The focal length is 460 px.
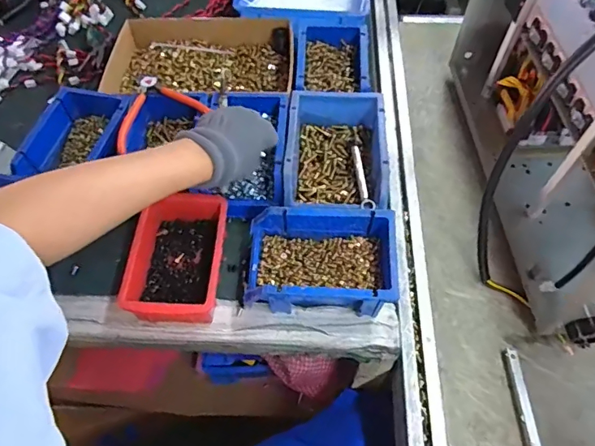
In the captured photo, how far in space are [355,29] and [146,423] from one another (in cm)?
102.1

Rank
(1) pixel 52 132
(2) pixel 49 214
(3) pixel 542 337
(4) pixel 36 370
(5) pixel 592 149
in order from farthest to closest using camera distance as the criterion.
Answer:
(1) pixel 52 132 > (3) pixel 542 337 > (5) pixel 592 149 > (2) pixel 49 214 > (4) pixel 36 370

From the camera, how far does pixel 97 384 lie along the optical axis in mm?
840

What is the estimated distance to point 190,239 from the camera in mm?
563

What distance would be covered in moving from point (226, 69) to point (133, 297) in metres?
0.395

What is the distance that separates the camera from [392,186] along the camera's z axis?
25.25 inches

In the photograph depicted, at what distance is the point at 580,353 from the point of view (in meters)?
0.519

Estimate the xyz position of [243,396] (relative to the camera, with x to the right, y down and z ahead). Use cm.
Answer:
(-9.7, 31.6, 84.2)

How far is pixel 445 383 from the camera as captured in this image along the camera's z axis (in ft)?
1.669

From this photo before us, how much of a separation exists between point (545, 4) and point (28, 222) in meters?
0.596

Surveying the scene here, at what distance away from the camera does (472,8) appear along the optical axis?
0.658 m

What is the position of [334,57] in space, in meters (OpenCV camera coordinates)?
(0.057, -0.252, 0.709)

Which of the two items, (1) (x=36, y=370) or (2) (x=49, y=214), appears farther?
(2) (x=49, y=214)

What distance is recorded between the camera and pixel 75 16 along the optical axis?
0.790 metres

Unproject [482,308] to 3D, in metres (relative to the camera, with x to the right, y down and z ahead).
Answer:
(0.219, 0.102, 0.550)

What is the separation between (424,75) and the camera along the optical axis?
2.498 ft

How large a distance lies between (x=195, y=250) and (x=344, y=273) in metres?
0.181

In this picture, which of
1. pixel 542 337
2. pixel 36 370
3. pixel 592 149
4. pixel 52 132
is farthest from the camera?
pixel 52 132

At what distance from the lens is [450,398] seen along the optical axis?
500 millimetres

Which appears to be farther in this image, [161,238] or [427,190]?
[427,190]

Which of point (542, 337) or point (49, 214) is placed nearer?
point (49, 214)

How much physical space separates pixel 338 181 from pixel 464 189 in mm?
176

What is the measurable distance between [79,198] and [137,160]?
7.2 centimetres
